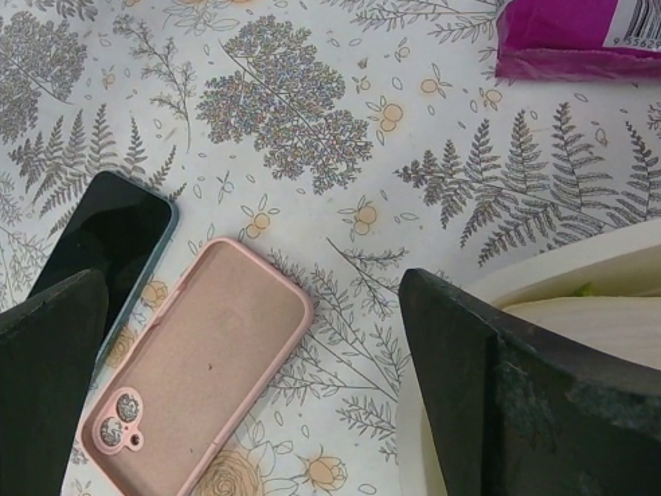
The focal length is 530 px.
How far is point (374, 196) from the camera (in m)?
0.287
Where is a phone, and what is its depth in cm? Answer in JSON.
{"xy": [117, 234], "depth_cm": 33.3}
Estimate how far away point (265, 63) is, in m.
0.333
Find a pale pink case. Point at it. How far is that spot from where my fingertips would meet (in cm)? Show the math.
Where the fingertips would meet: at (248, 285), depth ≈ 14.9 cm
Pale pink case: at (230, 321), depth ≈ 29.6 cm
Ahead = object depth − fingertip depth = 29.6 − 14.9 = 14.7 cm
Right of the fingertips ≈ -1.2 cm
Down from the fingertips ≈ 4.0 cm
Distance = √(ahead² + right² + down²) = √(14.7² + (-1.2)² + 4.0²) = 15.3 cm
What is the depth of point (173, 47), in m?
0.363
